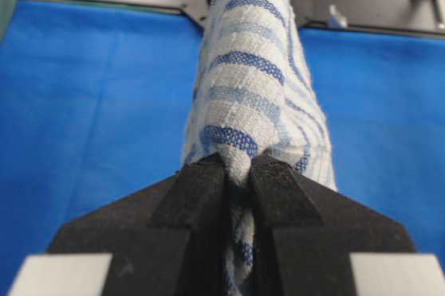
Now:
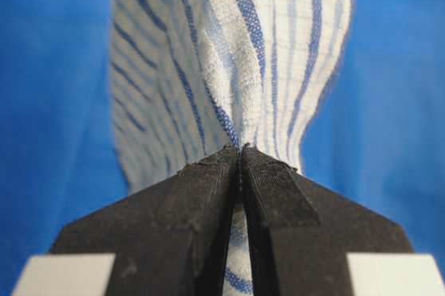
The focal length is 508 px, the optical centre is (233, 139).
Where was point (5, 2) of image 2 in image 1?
out of view
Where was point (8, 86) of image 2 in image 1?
[1, 151]
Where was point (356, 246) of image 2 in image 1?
on the gripper
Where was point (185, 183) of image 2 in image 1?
on the gripper
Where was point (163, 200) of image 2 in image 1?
on the gripper
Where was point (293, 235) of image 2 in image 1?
on the gripper
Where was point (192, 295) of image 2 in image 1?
on the gripper
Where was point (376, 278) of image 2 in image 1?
on the gripper
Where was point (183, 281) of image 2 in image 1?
on the gripper
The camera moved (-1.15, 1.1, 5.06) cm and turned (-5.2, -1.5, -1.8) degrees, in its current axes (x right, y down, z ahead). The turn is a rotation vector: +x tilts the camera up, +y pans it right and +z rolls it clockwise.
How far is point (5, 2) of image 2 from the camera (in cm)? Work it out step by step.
In image 1: out of view, so can't triangulate
Depth ≈ 64.8 cm
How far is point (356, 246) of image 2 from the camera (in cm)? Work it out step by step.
In image 1: it moves with the camera, so can't triangulate
Depth ≈ 8.9 cm
